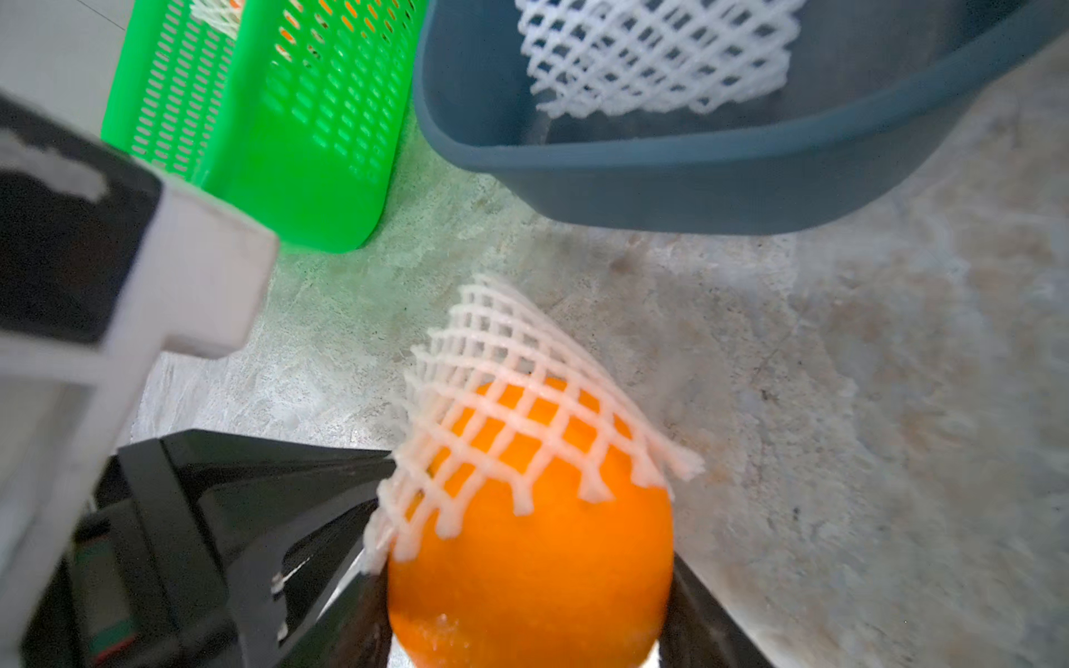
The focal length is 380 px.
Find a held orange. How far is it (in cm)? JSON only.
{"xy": [531, 566], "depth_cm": 7.0}
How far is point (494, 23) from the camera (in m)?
0.15
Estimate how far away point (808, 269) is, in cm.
12.0
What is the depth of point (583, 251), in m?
0.17
